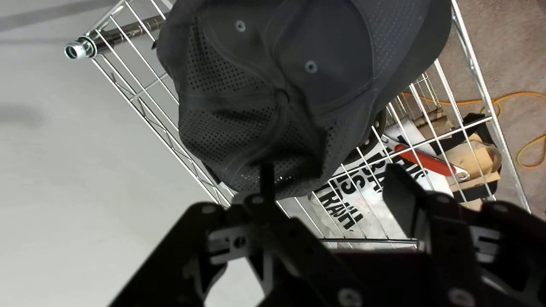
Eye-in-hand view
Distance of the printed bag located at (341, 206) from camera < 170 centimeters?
Yes.
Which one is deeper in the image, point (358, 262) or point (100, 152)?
Point (100, 152).
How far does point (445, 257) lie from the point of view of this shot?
8.3 centimeters.
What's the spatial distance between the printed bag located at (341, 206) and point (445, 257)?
68.7 centimeters.
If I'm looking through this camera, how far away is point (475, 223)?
11.7 centimeters.
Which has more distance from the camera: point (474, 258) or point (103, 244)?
Point (103, 244).
